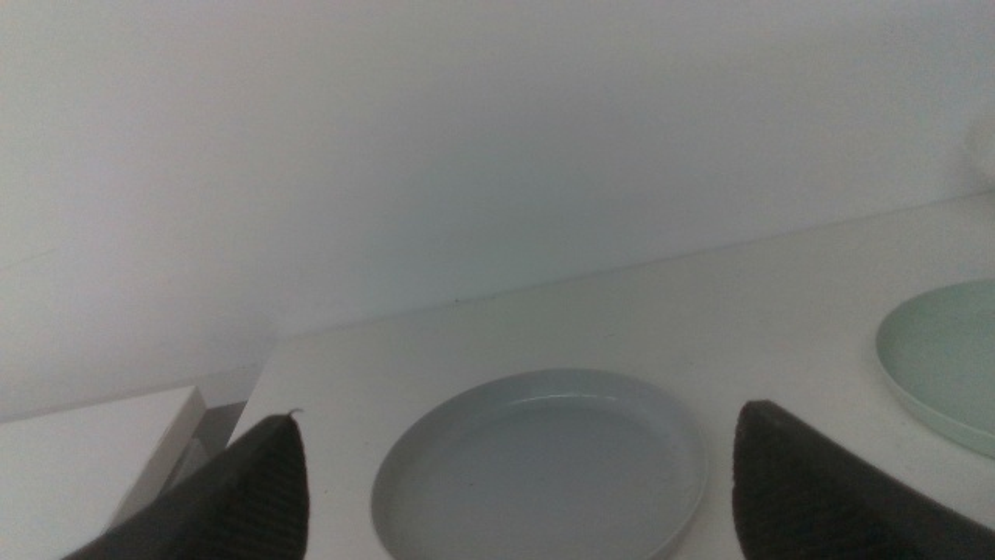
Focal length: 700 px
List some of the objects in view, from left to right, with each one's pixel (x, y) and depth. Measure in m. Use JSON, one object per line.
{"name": "gray plate", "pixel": [549, 464], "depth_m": 0.419}
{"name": "light green plate", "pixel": [936, 350], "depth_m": 0.445}

